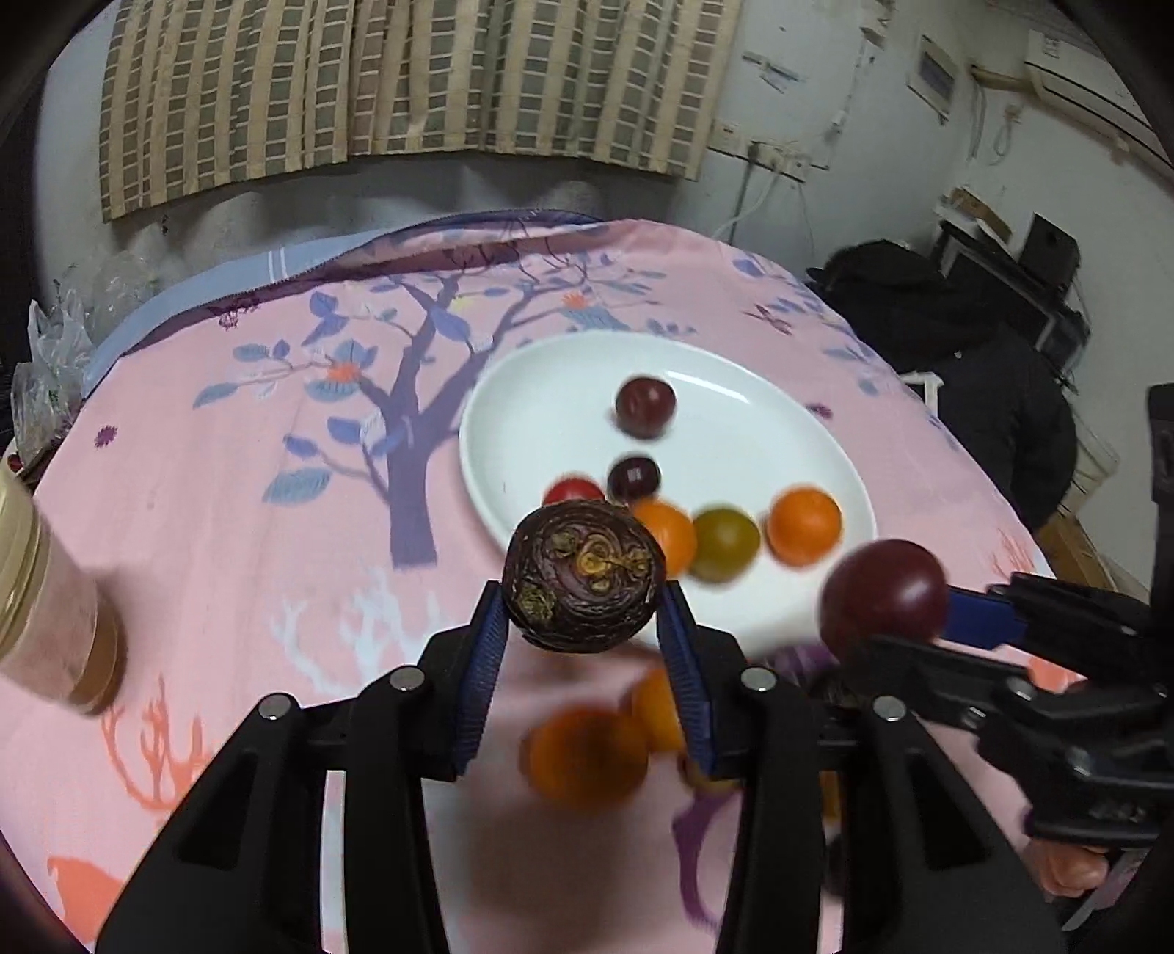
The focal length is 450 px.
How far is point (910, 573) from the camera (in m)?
0.094
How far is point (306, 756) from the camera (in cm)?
6.0
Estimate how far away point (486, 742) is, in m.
0.156
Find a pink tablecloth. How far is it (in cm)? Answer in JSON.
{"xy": [243, 529], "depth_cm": 19.3}
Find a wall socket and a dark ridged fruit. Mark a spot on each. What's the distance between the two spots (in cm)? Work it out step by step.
Wall socket: pixel (778, 158), depth: about 90.8 cm
Dark ridged fruit: pixel (585, 574), depth: about 10.8 cm
Difference in the image plane: about 105.3 cm
Depth difference = 90.8 - 10.8 = 80.0 cm
Straight-line distance = sqrt(difference in the image plane^2 + depth difference^2) = sqrt(105.3^2 + 80.0^2) = 132.2 cm
